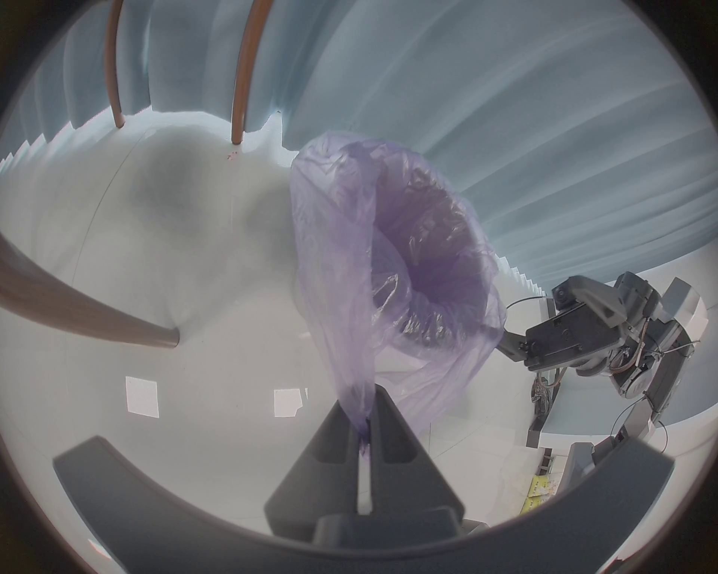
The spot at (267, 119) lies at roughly 34.6cm from the camera.
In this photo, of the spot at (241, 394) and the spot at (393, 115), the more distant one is the spot at (393, 115).
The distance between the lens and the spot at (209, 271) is 27.7cm.
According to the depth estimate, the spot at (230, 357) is 26.6cm from the camera.
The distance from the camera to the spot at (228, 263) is 29.7cm.
